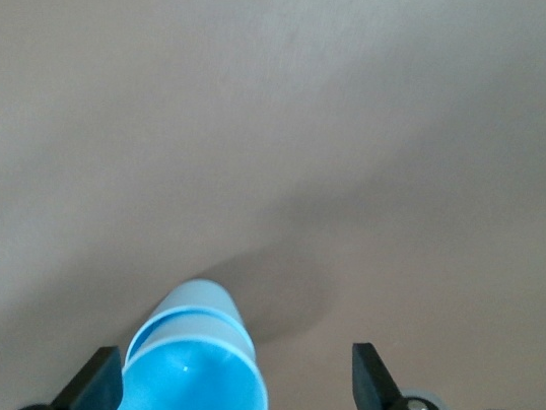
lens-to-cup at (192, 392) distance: 25.5 cm.
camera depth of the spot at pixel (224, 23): 28.1 cm.
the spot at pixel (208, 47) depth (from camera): 28.1 cm.
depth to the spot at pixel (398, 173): 31.0 cm.
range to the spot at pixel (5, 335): 29.0 cm.
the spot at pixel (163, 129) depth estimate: 28.5 cm.
